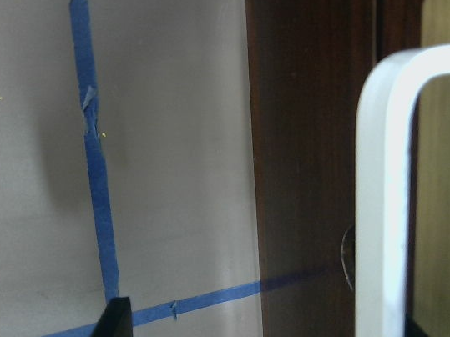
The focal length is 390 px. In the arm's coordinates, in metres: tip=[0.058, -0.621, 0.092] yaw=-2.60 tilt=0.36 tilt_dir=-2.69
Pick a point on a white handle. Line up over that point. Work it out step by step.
White handle: pixel (391, 88)
Spot straight below the gripper: (183, 232)
Error right in the image ≈ 0.027 m
Error up in the image ≈ 0.085 m
Image right, in the arm's axes = (cos(yaw), sin(yaw)) = (cos(-2.60), sin(-2.60)) = (-0.857, -0.516)
Image up, in the arm's axes = (-sin(yaw), cos(yaw)) = (0.516, -0.857)
Move = error right × image right + error up × image up = 0.027 × (-0.857, -0.516) + 0.085 × (0.516, -0.857) = (0.021, -0.087) m
Target = tip + move = (0.058, -0.621) + (0.021, -0.087) = (0.079, -0.708) m
Length of the move = √(0.021² + (-0.087)²) = 0.089 m
Lined up to begin with (within 0.02 m)? 0.089 ≥ 0.02, so no
